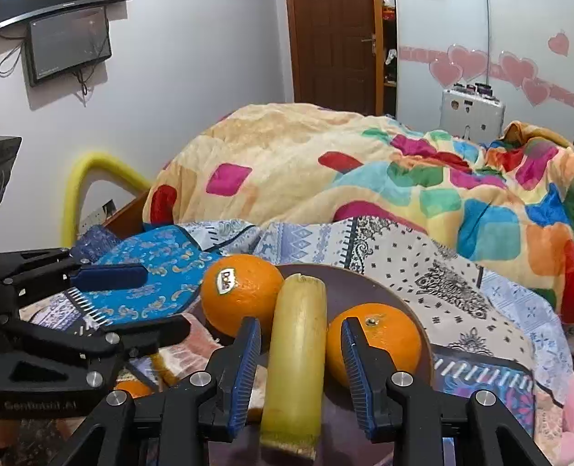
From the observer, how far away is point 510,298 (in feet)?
0.999

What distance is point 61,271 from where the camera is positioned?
0.135 metres

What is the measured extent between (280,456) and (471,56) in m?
2.042

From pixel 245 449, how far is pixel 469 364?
6.74 inches

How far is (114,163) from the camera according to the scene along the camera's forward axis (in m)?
1.127

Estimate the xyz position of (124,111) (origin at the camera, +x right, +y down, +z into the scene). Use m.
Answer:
(-0.798, -0.615, 1.145)

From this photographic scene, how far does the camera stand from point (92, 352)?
9.2 cm

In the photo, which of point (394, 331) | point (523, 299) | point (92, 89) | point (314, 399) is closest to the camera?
point (314, 399)

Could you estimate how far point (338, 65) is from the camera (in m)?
2.184

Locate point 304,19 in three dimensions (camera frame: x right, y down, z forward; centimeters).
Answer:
(13.5, -195.6, 204.9)

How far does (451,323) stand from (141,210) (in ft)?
2.480

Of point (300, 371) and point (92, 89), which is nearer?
point (300, 371)

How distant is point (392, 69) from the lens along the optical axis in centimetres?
158.6

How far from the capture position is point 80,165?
3.194 ft

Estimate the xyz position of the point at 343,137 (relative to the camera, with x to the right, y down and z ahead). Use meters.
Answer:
(0.144, -0.251, 0.699)

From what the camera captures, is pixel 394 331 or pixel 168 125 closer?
pixel 394 331

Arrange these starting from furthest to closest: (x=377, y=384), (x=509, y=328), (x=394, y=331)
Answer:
(x=509, y=328) > (x=394, y=331) > (x=377, y=384)

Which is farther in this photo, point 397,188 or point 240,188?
point 240,188

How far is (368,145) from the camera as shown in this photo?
26.27 inches

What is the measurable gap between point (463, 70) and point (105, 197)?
7.070 feet

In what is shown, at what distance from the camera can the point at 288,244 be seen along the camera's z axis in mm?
413

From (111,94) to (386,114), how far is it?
67.16 inches

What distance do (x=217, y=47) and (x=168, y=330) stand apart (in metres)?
2.017
